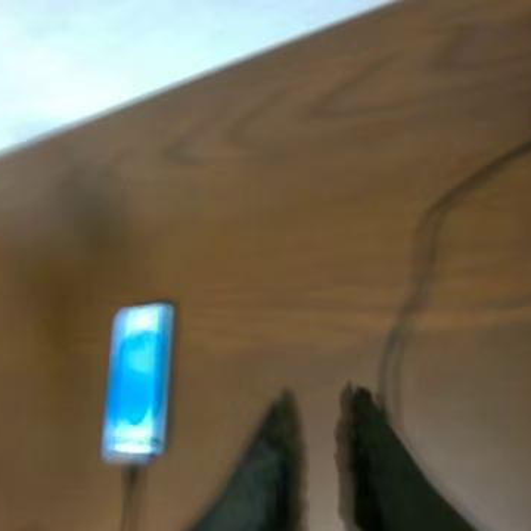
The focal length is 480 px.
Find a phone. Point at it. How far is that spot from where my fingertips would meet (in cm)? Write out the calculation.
Where the fingertips would meet: at (304, 439), depth ≈ 9.5 cm
Phone: at (143, 323), depth ≈ 53.3 cm
Forward = object depth − fingertip depth = 53.3 − 9.5 = 43.8 cm
Right of the fingertips ≈ -18.0 cm
Down from the fingertips ≈ 3.3 cm
Distance = √(forward² + right² + down²) = √(43.8² + (-18.0)² + 3.3²) = 47.5 cm
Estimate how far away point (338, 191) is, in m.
0.472
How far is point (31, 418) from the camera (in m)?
0.588
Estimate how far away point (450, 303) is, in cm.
39.5
